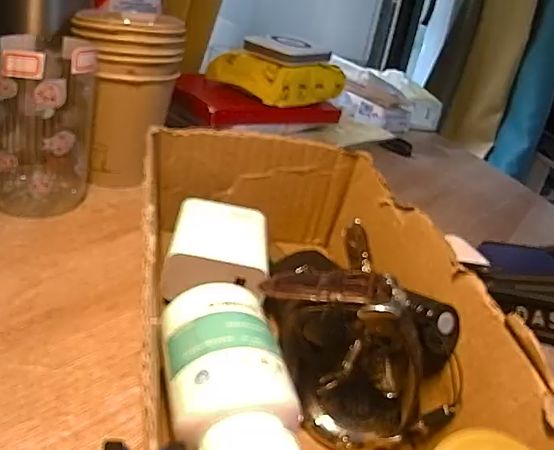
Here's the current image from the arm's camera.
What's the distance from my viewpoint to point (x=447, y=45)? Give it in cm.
approximately 116.6 centimeters
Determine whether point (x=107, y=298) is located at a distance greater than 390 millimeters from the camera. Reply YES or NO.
NO
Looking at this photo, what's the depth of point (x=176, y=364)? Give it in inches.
approximately 6.0 inches
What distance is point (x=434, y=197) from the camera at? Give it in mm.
approximately 484 millimeters
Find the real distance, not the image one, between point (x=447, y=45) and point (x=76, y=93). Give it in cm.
approximately 115.1 centimeters
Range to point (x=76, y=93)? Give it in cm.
approximately 24.8 centimeters
